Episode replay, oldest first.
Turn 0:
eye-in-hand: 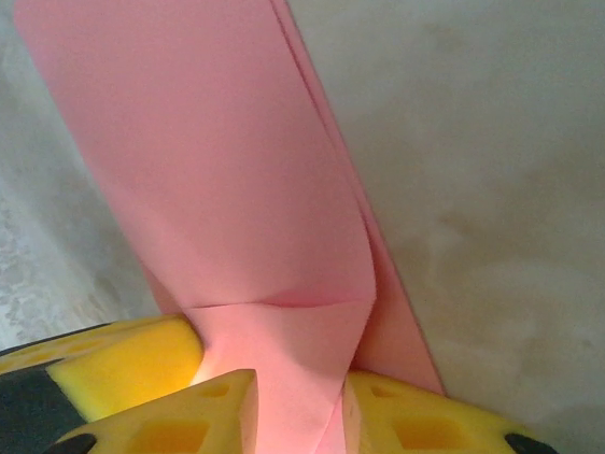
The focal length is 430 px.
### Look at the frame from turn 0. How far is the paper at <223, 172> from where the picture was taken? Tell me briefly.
It's 0.094 m away.

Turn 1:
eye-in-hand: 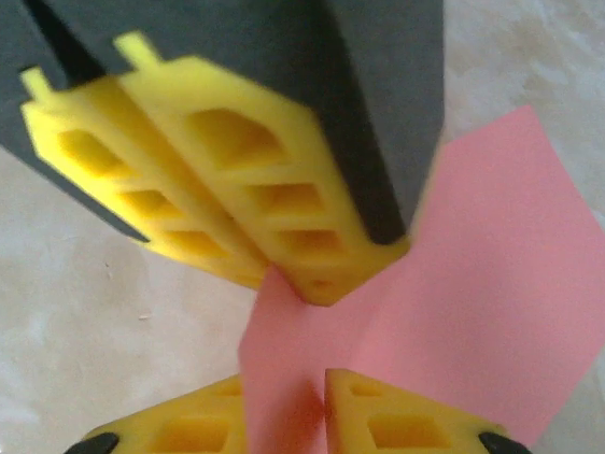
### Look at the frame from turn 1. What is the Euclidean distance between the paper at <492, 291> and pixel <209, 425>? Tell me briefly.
Best guess: 0.130 m.

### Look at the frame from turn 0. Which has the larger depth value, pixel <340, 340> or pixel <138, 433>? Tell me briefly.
I'd go with pixel <340, 340>.

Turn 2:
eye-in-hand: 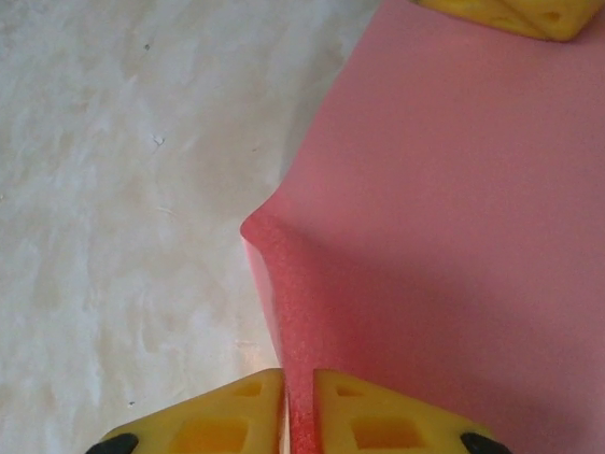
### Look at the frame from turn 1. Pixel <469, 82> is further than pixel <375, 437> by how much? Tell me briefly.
Pixel <469, 82> is farther by 0.151 m.

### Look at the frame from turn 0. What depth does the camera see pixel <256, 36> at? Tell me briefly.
Roughly 0.073 m from the viewpoint.

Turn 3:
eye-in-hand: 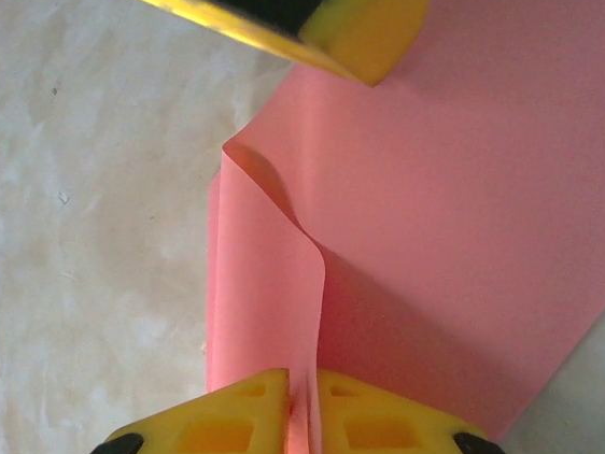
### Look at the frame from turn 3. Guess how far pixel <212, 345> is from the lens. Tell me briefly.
Estimated at 0.112 m.

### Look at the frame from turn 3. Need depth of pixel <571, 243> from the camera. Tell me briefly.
Roughly 0.083 m from the viewpoint.

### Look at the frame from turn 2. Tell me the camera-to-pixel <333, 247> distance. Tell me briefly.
The camera is 0.111 m from pixel <333, 247>.

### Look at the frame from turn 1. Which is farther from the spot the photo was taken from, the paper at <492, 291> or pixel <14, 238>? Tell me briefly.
The paper at <492, 291> is more distant.

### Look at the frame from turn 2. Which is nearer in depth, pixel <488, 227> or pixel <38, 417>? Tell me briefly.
Pixel <488, 227>, I think.

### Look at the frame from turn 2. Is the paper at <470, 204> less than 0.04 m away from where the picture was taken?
no

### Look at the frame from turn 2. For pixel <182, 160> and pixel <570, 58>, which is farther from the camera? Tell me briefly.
Probably pixel <182, 160>.

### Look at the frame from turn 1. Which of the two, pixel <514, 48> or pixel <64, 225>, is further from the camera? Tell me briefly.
Farther: pixel <514, 48>

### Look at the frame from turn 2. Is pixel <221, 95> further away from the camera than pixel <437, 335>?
yes

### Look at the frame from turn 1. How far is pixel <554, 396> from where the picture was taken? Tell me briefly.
Pixel <554, 396> sits about 0.152 m away.

